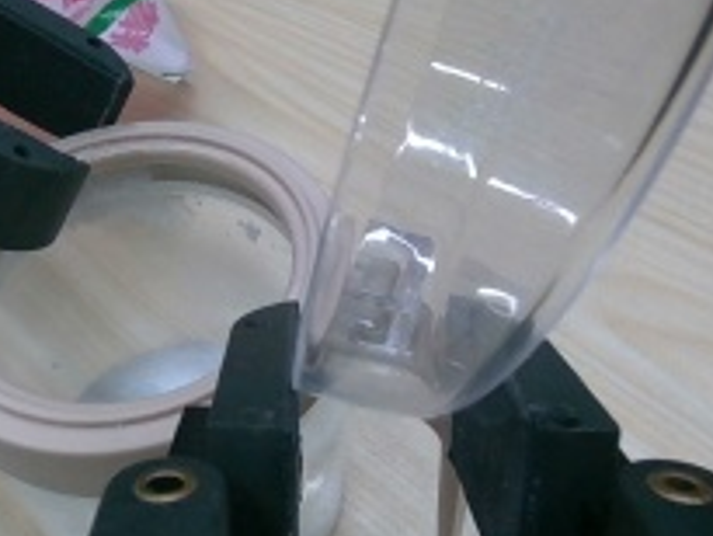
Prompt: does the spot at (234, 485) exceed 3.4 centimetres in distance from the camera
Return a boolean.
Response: true

